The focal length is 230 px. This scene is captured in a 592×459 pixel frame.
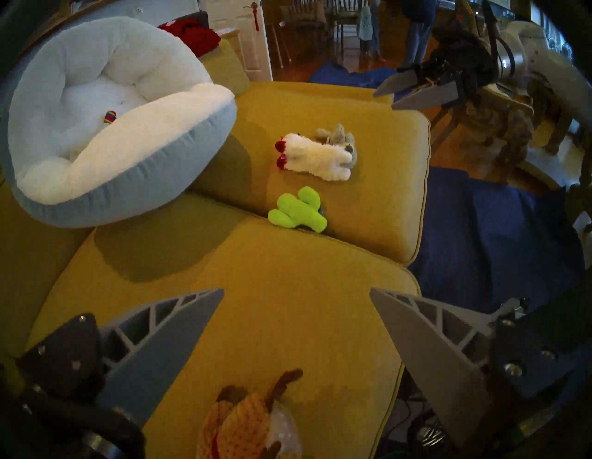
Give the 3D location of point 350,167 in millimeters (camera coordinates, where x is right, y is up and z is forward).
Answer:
(115, 131, 467)

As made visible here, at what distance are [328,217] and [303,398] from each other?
29.8 cm

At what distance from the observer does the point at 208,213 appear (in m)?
0.442

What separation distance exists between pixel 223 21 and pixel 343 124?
8.456 feet

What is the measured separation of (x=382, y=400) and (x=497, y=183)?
1691 millimetres

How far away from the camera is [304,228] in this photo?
431mm

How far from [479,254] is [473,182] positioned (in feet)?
1.857

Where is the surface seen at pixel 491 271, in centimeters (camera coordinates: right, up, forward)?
(91.8, -19.2, 93.4)

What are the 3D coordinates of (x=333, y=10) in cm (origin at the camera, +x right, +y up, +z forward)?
(48.1, 286.7, 244.7)

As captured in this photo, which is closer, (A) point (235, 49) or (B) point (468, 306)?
(B) point (468, 306)

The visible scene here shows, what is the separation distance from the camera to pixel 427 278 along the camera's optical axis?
0.968m

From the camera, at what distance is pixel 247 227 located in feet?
1.354

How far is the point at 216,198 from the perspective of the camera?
516mm

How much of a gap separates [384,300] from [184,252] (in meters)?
0.362

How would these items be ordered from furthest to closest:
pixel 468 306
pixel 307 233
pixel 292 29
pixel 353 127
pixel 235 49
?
pixel 292 29
pixel 235 49
pixel 468 306
pixel 353 127
pixel 307 233

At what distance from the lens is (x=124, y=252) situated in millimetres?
382

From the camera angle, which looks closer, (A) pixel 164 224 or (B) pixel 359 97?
(A) pixel 164 224

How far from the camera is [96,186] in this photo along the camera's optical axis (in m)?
0.243

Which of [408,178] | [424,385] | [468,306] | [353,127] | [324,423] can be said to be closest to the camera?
[424,385]

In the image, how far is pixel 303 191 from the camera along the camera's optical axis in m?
0.433

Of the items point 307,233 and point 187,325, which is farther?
point 307,233

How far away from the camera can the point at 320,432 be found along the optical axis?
0.718ft
